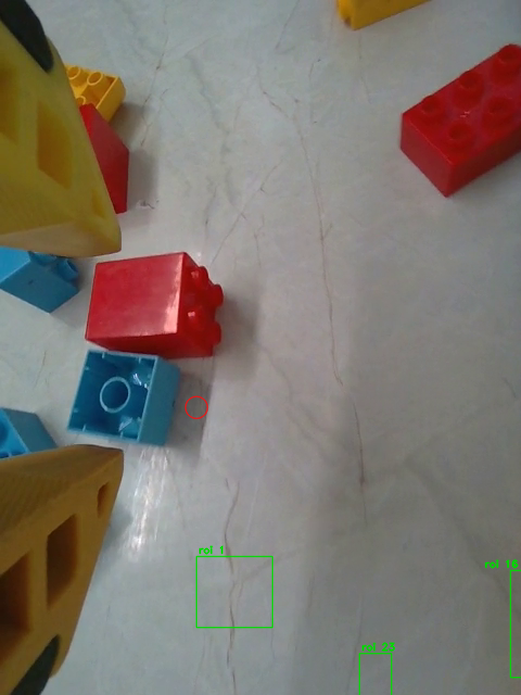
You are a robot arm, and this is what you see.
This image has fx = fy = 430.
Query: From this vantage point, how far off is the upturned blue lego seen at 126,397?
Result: 0.162 m
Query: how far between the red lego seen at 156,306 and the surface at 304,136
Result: 0.109 m
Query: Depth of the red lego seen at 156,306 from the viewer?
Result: 0.151 m
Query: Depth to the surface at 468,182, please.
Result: 0.166 m
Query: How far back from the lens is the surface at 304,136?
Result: 0.195 m
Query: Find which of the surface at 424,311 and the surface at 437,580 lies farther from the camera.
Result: The surface at 424,311
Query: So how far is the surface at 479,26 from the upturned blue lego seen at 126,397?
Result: 0.220 m
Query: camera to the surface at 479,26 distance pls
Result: 0.187 m
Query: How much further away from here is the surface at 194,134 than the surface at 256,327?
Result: 0.040 m
